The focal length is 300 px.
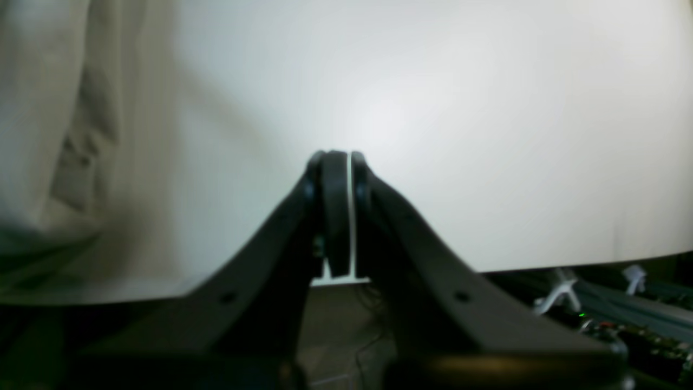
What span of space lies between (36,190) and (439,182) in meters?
0.269

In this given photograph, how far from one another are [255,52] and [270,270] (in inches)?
7.22

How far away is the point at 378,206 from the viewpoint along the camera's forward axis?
89mm

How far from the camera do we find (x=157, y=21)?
0.579ft

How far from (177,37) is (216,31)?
0.078ft

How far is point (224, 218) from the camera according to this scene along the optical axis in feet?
0.648

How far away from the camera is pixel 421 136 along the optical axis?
26.8 cm

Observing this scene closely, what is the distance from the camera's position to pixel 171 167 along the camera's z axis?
0.183 m

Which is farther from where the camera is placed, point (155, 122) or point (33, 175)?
point (155, 122)

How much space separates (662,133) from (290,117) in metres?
0.631

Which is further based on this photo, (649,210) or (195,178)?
(649,210)

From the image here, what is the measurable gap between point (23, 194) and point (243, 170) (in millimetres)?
104

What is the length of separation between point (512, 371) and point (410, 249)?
0.036 meters

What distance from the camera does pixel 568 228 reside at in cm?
38.1

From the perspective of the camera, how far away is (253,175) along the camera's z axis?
205 mm

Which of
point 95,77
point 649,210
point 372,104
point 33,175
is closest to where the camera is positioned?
point 33,175

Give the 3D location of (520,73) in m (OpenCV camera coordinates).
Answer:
(0.189, -0.133, 0.323)

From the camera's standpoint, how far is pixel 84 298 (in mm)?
165

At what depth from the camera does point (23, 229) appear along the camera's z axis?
125 millimetres

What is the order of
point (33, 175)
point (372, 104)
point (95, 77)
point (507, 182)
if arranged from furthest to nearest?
point (507, 182)
point (372, 104)
point (95, 77)
point (33, 175)

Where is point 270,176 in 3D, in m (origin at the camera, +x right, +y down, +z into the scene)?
(-0.054, -0.014, 0.210)

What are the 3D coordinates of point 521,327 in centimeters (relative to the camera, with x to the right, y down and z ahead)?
(3.0, 2.3, 5.1)
